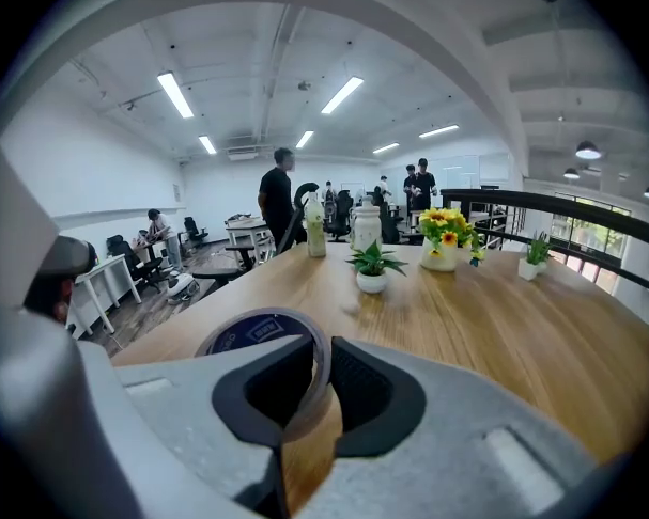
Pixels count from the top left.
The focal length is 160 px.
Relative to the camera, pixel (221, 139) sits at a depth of 376.6 cm.
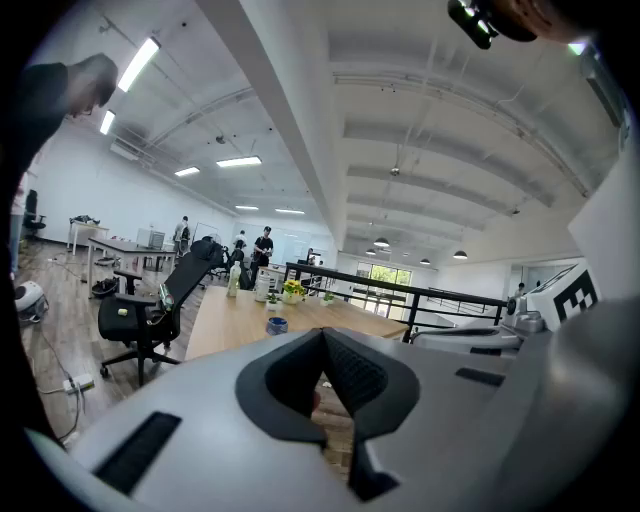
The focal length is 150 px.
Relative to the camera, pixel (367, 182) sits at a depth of 384.7 cm.
